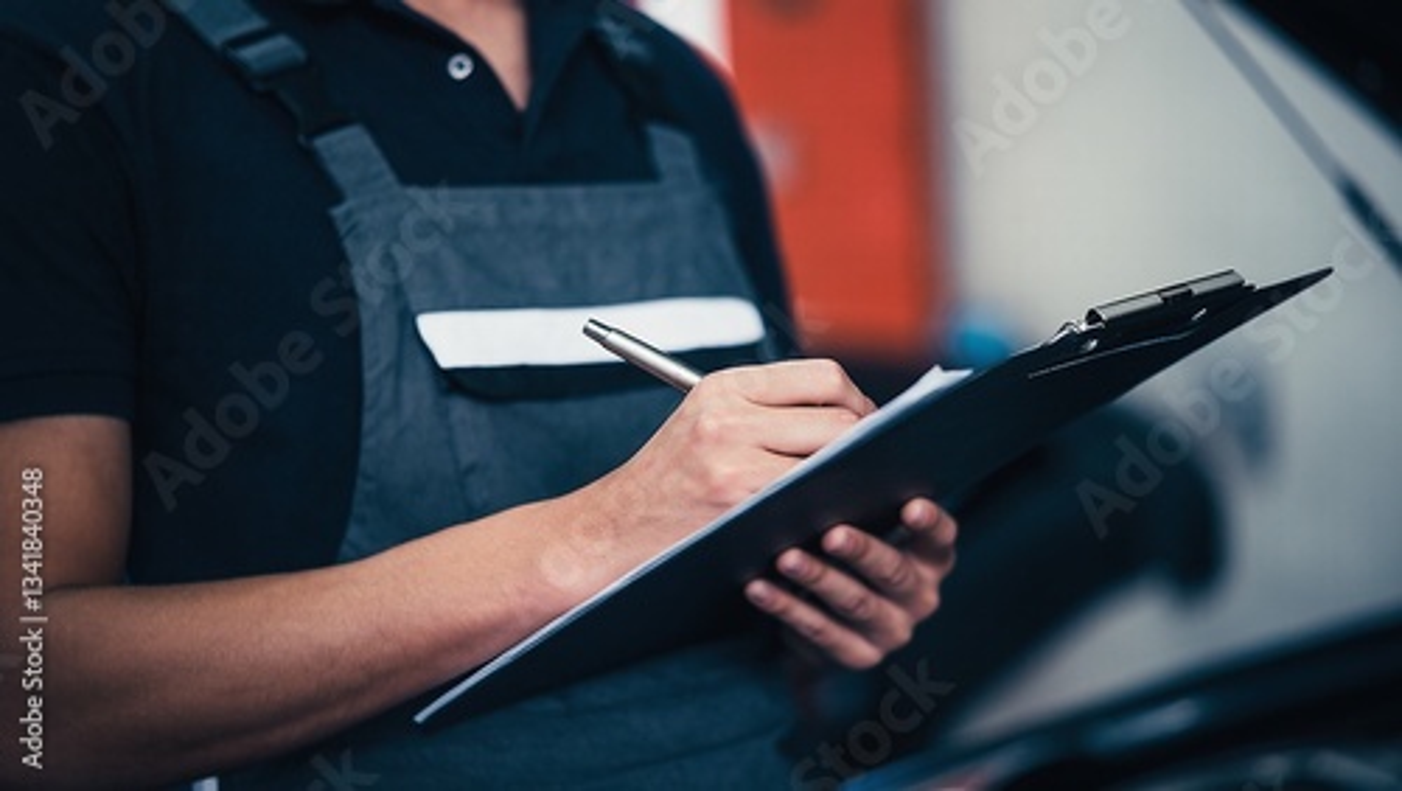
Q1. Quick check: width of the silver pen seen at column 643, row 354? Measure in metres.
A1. 0.008 m.

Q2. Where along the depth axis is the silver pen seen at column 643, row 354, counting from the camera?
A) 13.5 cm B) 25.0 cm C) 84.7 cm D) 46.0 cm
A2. C

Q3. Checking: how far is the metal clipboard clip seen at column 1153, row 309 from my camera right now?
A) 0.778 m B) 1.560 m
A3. A

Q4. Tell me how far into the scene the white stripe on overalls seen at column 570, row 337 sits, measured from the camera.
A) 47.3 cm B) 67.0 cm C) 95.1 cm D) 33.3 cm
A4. C

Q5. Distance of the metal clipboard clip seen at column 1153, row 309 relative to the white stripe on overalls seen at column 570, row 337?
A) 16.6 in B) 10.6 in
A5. B

